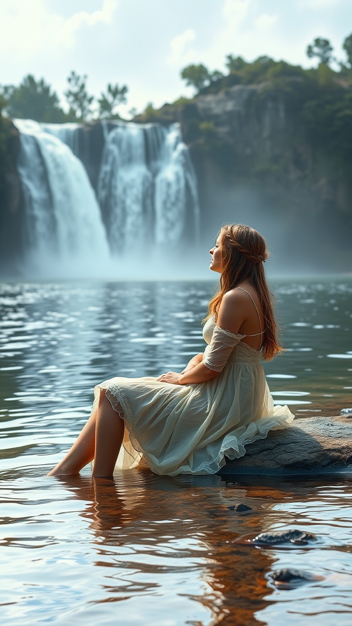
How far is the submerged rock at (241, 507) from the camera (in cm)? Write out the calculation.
Opposite edges: (227, 507), (252, 509)
Physical size ≈ 13.8 cm
Apparent size = √((252 − 227)² + (509 − 507)²) = 25 px
Focal length ≈ 740 px
Distance from the camera = focal length × physical size / apparent size = 740 × 13.8 / 25 = 408.5 cm
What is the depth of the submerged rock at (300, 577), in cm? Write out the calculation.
Opposite edges: (271, 578), (324, 578)
Physical size ≈ 21.5 cm
Apparent size = 324 − 271 = 53 px
Distance from the camera = focal length × physical size / apparent size = 740 × 21.5 / 53 = 300.2 cm
